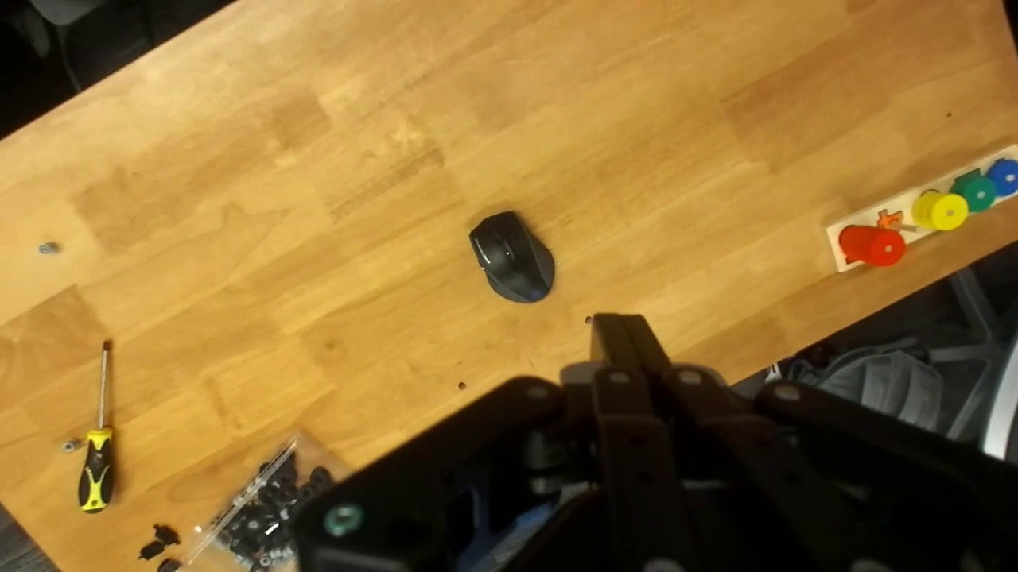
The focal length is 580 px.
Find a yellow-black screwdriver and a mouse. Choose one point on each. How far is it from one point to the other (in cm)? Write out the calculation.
Yellow-black screwdriver: pixel (97, 473), depth ≈ 62.9 cm
Mouse: pixel (514, 257), depth ≈ 59.5 cm
Offset across the image ≈ 50.5 cm
Depth offset = 62.9 − 59.5 = 3.4 cm
Straight-line distance = √(offset across the image² + depth offset²) = √(50.5² + 3.4²) = 50.6 cm
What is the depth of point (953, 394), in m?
1.380
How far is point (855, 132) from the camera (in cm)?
61.5
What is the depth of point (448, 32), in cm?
56.8
